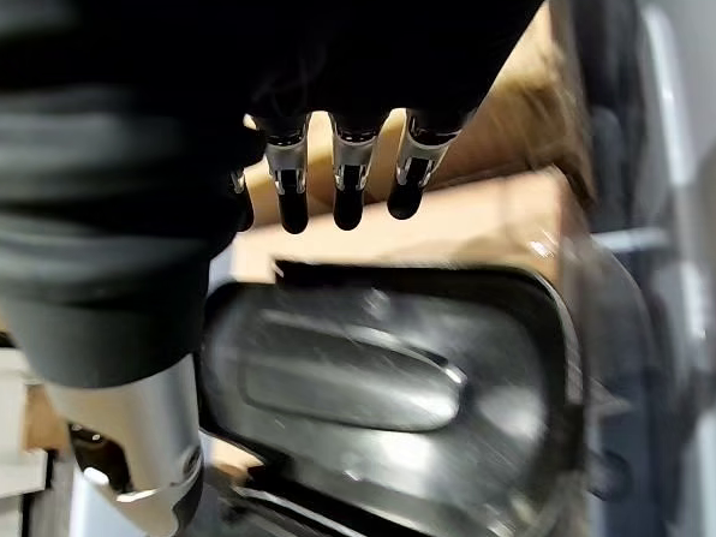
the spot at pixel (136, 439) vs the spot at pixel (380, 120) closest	The spot at pixel (136, 439)
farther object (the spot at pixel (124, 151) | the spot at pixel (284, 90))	The spot at pixel (284, 90)
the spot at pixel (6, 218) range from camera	0.046 m
